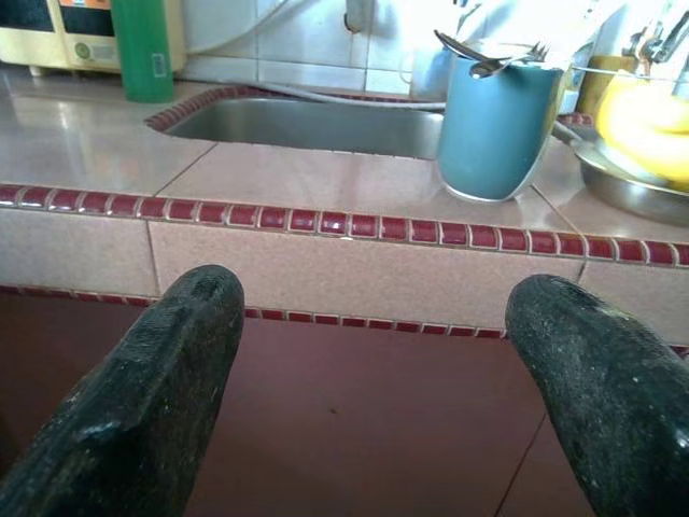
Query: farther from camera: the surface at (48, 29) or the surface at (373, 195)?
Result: surface at (48, 29)
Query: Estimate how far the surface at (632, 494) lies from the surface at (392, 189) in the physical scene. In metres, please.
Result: 0.293
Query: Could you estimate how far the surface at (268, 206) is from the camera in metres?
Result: 0.294
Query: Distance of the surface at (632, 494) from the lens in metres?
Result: 0.062
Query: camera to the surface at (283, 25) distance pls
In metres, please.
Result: 0.731
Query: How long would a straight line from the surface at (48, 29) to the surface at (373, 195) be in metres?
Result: 0.560
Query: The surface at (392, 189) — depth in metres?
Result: 0.341
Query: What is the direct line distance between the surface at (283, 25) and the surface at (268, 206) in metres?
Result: 0.569
